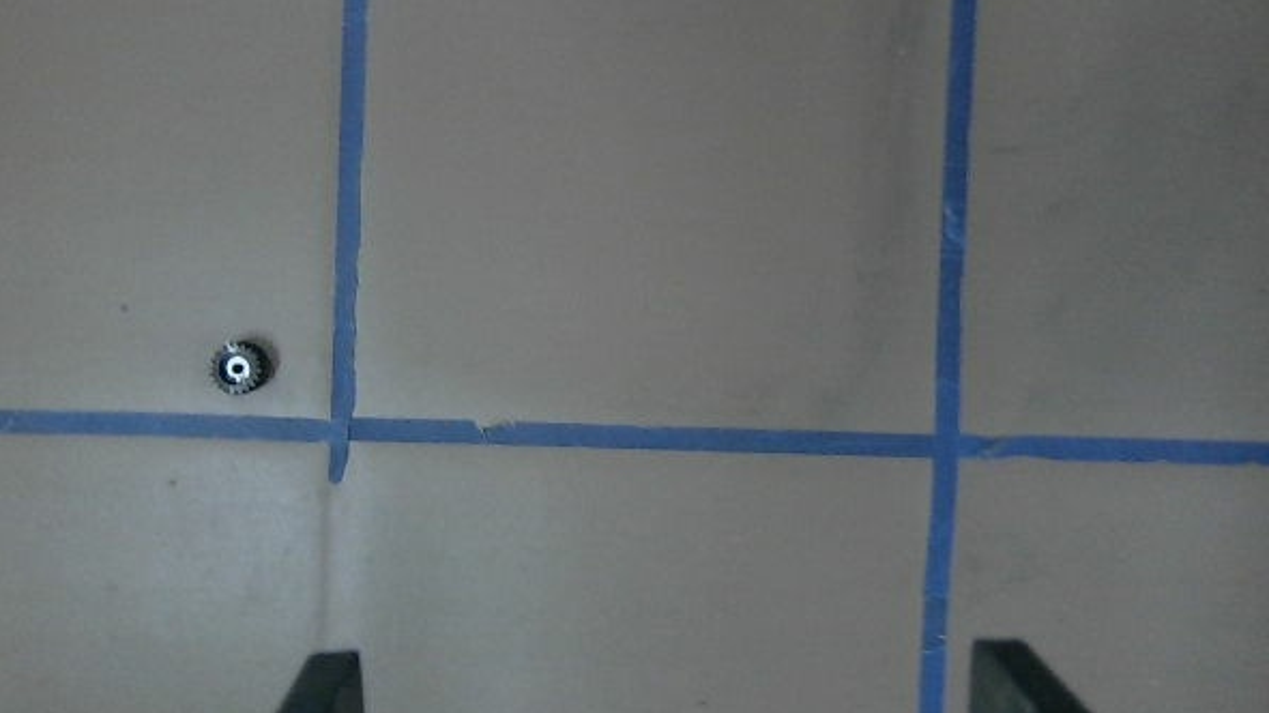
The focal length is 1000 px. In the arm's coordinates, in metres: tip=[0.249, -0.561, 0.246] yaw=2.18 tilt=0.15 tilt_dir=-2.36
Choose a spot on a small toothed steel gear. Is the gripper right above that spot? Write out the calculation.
Small toothed steel gear: at (241, 368)
Going straight down, the gripper lands at: (634, 470)
Error right in the picture ≈ -0.160 m
Error up in the picture ≈ 0.045 m
Picture right, in the arm's axes = (cos(yaw), sin(yaw)) = (cos(2.18), sin(2.18)) = (-0.572, 0.820)
Picture up, in the arm's axes = (-sin(yaw), cos(yaw)) = (-0.820, -0.572)
Move = error right · picture right + error up · picture up = -0.160 · (-0.572, 0.820) + 0.045 · (-0.820, -0.572) = (0.055, -0.157) m
New position = tip + move = (0.249, -0.561) + (0.055, -0.157) = (0.304, -0.718) m
Length of the move = √(0.055² + (-0.157)²) = 0.166 m
Lined up (within 0.02 m)? 0.166 ≥ 0.02, so no
